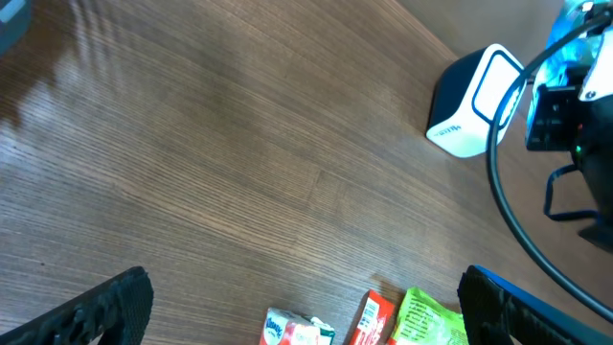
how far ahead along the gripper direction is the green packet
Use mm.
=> 163 mm.
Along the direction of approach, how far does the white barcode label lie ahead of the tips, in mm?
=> 166 mm.
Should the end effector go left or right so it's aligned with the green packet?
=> Right.
